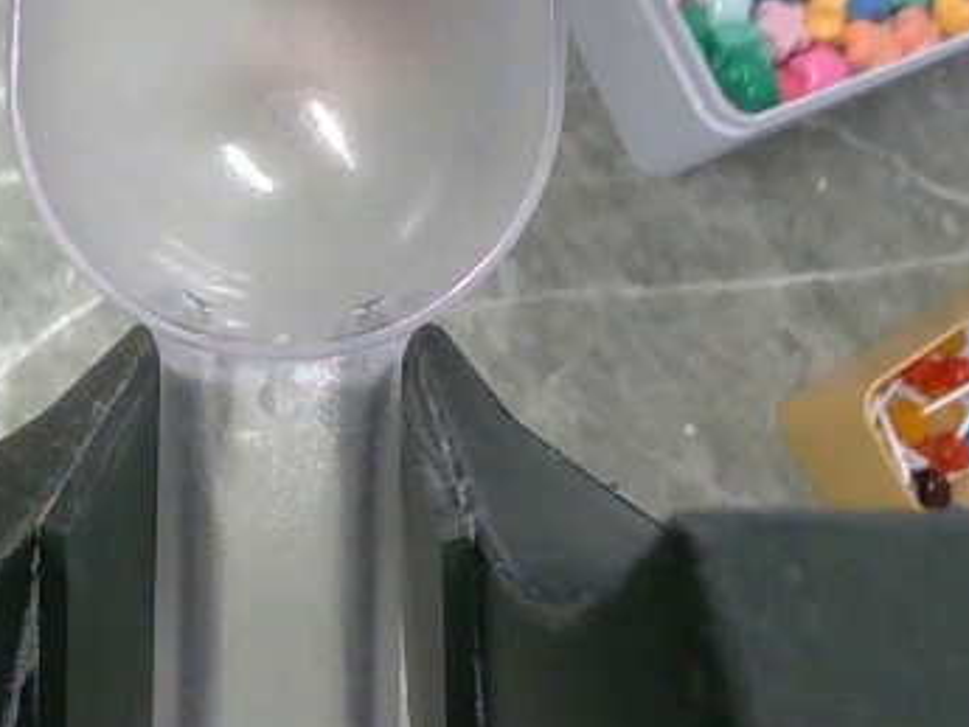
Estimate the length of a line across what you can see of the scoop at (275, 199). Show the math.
True span ≈ 5.3 cm
Endpoints: (37, 199), (535, 199)
Span in pixels = 535 - 37 = 498 px
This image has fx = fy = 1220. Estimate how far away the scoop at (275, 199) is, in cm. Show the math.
Distance = focal length · true span / span in pixels = 1220 · 5.3 / 498 = 13.0 cm
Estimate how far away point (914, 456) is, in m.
0.421
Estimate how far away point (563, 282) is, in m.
0.420
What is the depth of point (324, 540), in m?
0.118
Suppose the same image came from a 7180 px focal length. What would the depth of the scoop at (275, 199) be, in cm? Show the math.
Distance = focal length · true span / span in pixels = 7180 · 5.3 / 498 = 76.4 cm
